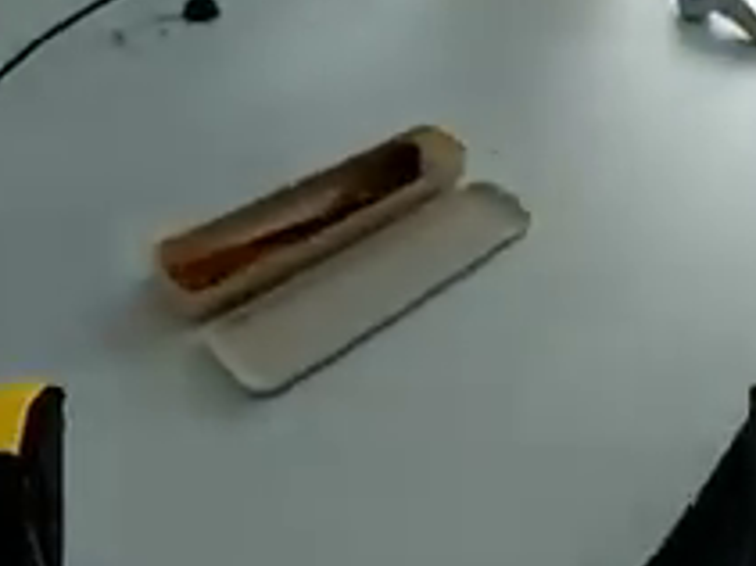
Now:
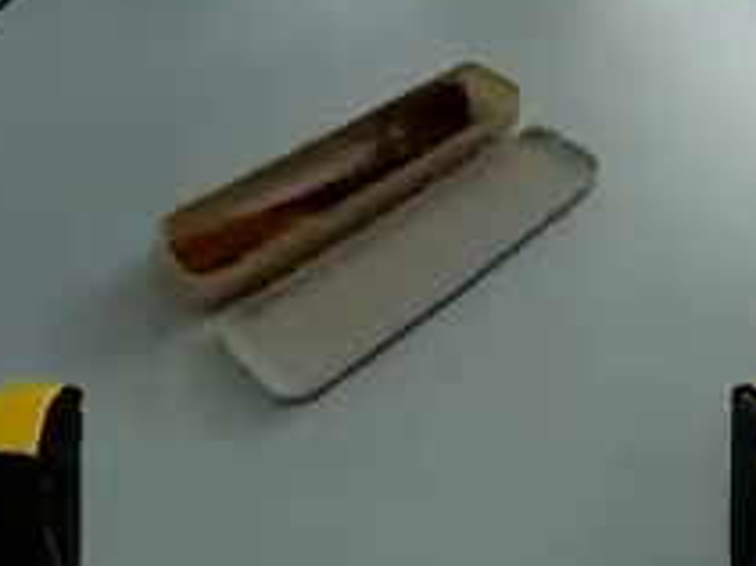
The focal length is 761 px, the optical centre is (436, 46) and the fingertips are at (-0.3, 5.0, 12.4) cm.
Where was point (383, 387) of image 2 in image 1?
[339, 387]
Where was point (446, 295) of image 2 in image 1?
[392, 315]
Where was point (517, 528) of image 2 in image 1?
[444, 502]
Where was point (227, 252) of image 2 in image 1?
[216, 274]
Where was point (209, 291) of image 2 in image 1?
[199, 305]
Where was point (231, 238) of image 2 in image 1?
[219, 262]
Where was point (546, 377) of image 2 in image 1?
[475, 385]
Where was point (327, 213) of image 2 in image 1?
[296, 246]
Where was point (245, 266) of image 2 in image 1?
[228, 286]
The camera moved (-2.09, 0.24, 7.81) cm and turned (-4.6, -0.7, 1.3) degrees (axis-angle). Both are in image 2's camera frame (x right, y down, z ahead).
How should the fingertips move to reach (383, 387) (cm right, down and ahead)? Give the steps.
Match in image 1: (339, 387)
Lens distortion: too large to triangulate
Depth ~ 31.2 cm
Right of the camera ~ -2.3 cm
Down from the camera ~ 15.1 cm
From the fingertips = (right, down, depth) - fingertips = (-2.3, 15.1, 31.2) - (-0.3, 5.0, 12.4) = (-2.0, 10.1, 18.8) cm
If I closed now, would that point be between the fingertips? no
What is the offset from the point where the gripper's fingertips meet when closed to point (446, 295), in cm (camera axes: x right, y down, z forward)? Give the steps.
Match in image 1: (392, 315)
Lens distortion: too large to triangulate
Depth ~ 36.1 cm
Right of the camera ~ 0.5 cm
Down from the camera ~ 12.3 cm
From the fingertips = (right, down, depth) - fingertips = (0.5, 12.3, 36.1) - (-0.3, 5.0, 12.4) = (0.8, 7.3, 23.7) cm
If I closed now, would that point be between the fingertips? no
